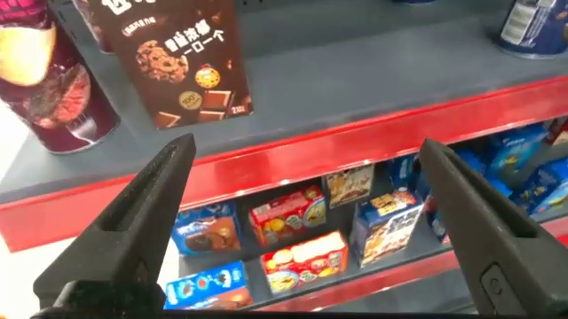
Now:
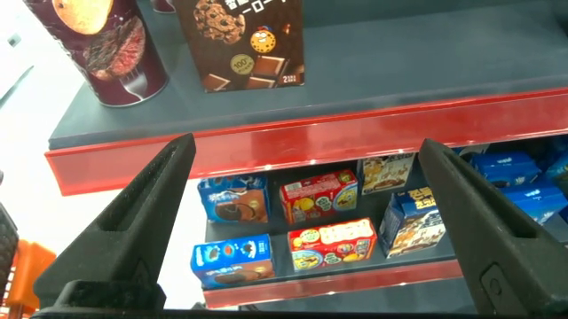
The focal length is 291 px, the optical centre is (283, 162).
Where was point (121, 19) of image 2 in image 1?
[62, 67]
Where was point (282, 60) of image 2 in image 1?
[229, 93]
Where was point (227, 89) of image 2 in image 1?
[179, 125]
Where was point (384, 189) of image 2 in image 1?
[350, 200]
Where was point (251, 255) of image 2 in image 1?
[226, 285]
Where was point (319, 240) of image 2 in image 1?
[292, 259]
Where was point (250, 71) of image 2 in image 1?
[199, 105]
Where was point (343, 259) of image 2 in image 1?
[318, 275]
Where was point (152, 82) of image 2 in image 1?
[101, 126]
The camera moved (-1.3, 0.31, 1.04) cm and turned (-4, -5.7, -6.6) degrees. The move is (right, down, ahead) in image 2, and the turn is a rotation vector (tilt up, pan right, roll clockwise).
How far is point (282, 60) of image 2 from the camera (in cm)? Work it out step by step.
In image 1: (229, 93)
Lens distortion: small
Corrected for the turn = (229, 93) rotated by (4, 5.7, 6.6) degrees = (267, 68)
Disparity in x = 267 - 282 = -15 px
Pixels from centre = 267 - 283 = -16 px
Depth = (focal length × move right - pixels from centre × move ahead) / disparity = (291 × (-1.3) - (-16) × 1.04) / (-15) = (-378.3 - (-16.64)) / (-15) = -361.66 / (-15) = 24.1 cm
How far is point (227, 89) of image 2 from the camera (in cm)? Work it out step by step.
In image 1: (179, 125)
Lens distortion: small
Corrected for the turn = (179, 125) rotated by (4, 5.7, 6.6) degrees = (215, 96)
Disparity in x = 215 - 227 = -12 px
Pixels from centre = 215 - 283 = -68 px
Depth = (focal length × move right - pixels from centre × move ahead) / disparity = (291 × (-1.3) - (-68) × 1.04) / (-12) = (-378.3 - (-70.72)) / (-12) = -307.58 / (-12) = 25.6 cm
